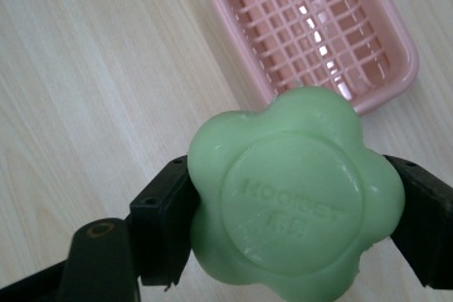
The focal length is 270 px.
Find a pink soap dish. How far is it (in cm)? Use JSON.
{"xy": [334, 44], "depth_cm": 16.2}
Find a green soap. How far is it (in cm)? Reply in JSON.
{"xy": [301, 191], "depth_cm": 6.7}
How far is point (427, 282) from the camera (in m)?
0.07
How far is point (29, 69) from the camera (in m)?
0.18
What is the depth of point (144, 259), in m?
0.07
